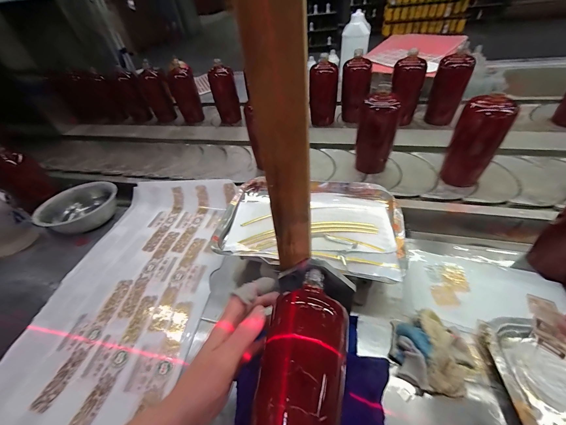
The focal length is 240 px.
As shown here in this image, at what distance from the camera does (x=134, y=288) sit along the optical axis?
16.95 inches

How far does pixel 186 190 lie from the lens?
597mm

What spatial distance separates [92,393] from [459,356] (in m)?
0.478

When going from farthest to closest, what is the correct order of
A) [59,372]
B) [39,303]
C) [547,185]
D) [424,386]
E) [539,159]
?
[539,159] → [547,185] → [39,303] → [59,372] → [424,386]

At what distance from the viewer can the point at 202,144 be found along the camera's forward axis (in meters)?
0.765

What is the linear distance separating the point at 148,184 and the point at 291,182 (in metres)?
0.529

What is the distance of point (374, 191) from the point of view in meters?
0.451

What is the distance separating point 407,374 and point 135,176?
2.387 ft

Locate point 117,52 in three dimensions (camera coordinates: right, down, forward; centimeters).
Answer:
(-65.0, -62.6, 95.8)

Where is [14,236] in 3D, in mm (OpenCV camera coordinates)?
(-580, 51, 527)

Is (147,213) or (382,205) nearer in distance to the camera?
(382,205)

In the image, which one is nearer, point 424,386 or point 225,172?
point 424,386

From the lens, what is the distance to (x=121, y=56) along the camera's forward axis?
3.240 ft

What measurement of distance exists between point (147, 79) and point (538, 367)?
1144mm

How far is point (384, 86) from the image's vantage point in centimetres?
47.8

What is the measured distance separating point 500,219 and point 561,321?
10.98 inches

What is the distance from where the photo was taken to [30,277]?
0.470 metres

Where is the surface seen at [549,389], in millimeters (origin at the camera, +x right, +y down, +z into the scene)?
(313, 207, 286)

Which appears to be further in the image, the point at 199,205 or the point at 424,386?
the point at 199,205

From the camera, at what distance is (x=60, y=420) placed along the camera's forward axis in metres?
0.299

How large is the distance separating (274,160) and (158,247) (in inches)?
15.54

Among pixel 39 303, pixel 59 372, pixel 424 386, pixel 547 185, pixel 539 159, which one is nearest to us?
pixel 424 386

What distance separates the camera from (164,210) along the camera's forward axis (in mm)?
586
